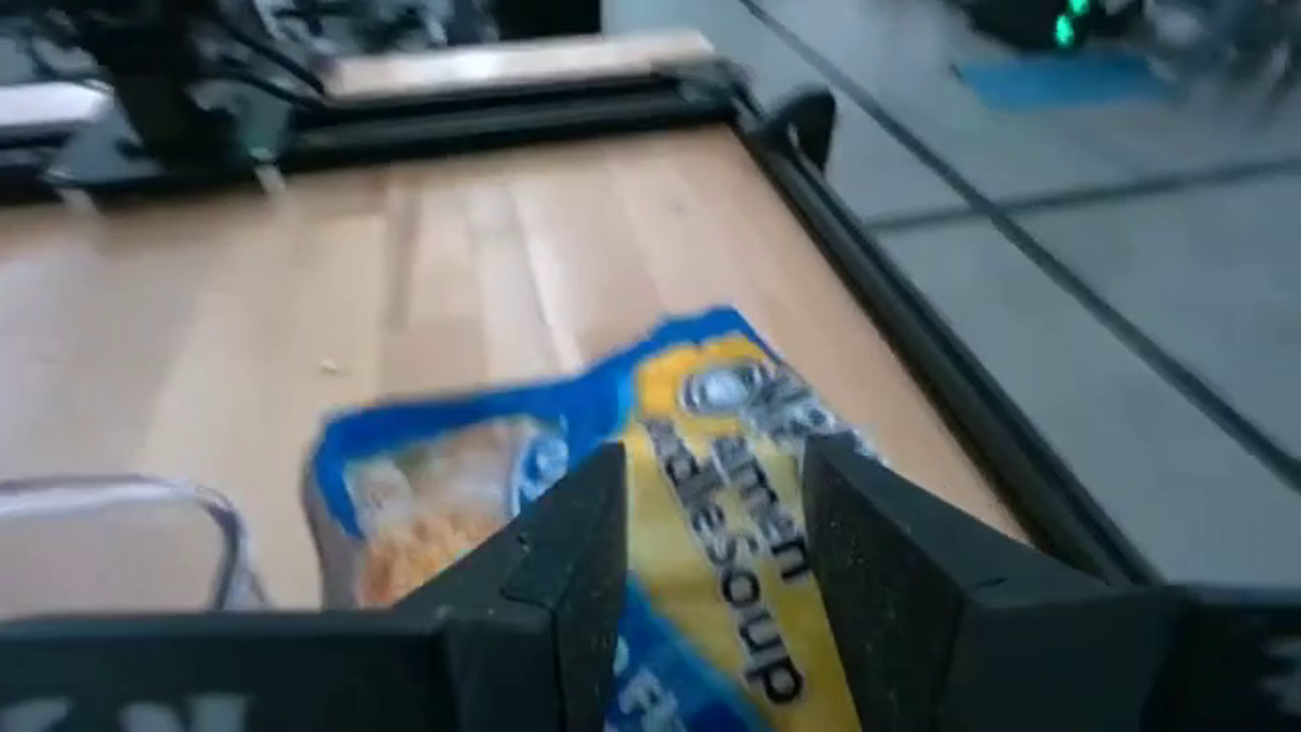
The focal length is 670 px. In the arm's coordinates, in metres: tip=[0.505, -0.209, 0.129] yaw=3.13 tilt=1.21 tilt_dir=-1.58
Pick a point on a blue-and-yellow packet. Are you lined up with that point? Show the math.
Blue-and-yellow packet: pixel (671, 468)
Spot straight below the gripper: (702, 559)
Error right in the picture ≈ -0.006 m
Error up in the picture ≈ 0.021 m
Picture right, in the arm's axes = (cos(yaw), sin(yaw)) = (cos(3.13), sin(3.13)) = (-1.000, 0.012)
Picture up, in the arm's axes = (-sin(yaw), cos(yaw)) = (-0.012, -1.000)
Move = error right × picture right + error up × picture up = -0.006 × (-1.000, 0.012) + 0.021 × (-0.012, -1.000) = (0.006, -0.021) m
New position = tip + move = (0.505, -0.209) + (0.006, -0.021) = (0.511, -0.230) m
Length of the move = √(0.006² + (-0.021)²) = 0.022 m
Lined up (within 0.02 m)? 0.022 ≥ 0.02, so no
